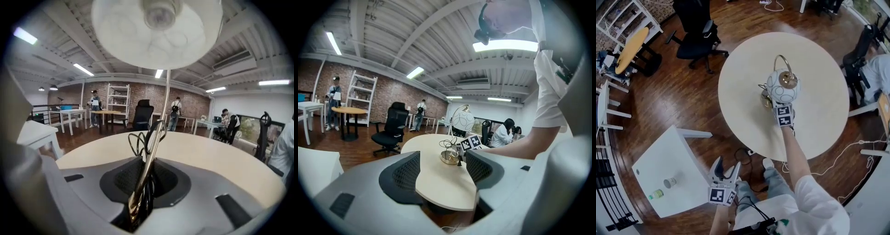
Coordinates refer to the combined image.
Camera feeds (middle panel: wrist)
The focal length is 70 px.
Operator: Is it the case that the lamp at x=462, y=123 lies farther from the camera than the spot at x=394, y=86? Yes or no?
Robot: No
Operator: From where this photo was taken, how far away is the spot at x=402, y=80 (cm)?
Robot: I'd say 326.6cm.
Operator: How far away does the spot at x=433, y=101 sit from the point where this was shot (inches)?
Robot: Maybe 213.2in.
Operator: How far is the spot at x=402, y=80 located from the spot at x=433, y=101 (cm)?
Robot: They're about 272.7cm apart.
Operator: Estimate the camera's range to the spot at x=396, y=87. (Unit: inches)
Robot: It's about 123.0in away.
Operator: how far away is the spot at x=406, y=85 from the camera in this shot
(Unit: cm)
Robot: 352.2cm from the camera.
